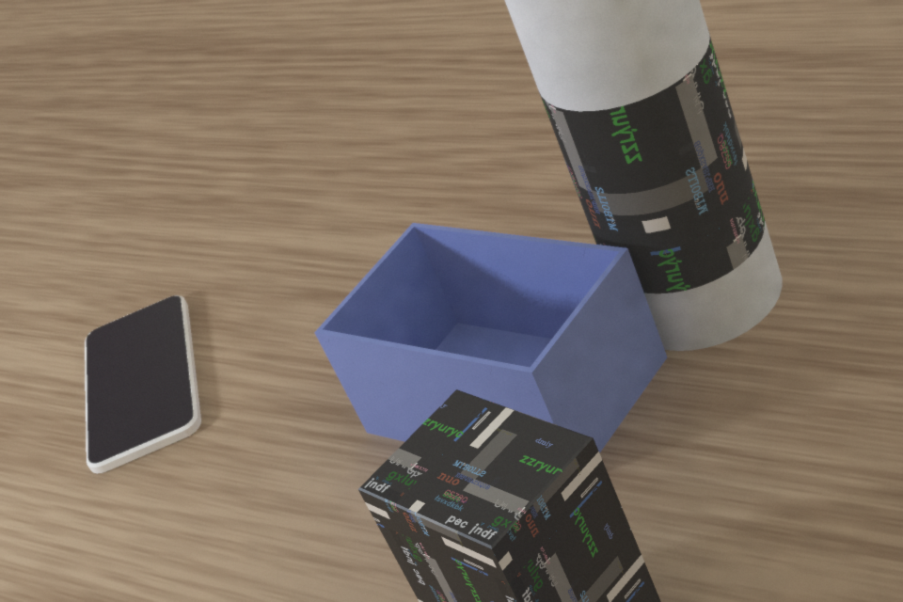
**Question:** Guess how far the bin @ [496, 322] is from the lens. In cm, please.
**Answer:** 91.5 cm

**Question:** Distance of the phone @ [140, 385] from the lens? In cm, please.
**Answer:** 99.5 cm

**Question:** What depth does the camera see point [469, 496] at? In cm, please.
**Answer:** 62.9 cm

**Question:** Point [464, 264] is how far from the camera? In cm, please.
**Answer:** 89.5 cm

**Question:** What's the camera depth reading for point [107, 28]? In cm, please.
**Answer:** 149.9 cm

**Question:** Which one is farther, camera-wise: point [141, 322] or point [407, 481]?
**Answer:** point [141, 322]

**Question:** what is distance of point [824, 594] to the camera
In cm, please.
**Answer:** 69.5 cm

